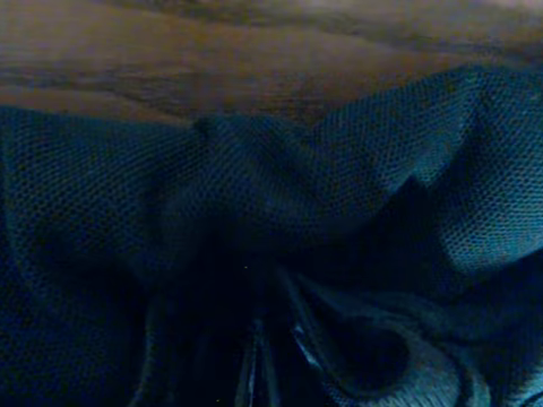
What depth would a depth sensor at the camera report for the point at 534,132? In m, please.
0.068

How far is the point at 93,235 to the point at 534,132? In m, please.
0.080

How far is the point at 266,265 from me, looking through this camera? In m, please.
0.075

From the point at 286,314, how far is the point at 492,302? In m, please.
0.050

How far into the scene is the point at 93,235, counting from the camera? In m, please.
0.062

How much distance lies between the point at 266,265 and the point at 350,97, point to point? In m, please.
0.038

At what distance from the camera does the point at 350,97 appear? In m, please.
0.074

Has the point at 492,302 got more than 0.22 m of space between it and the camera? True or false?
false

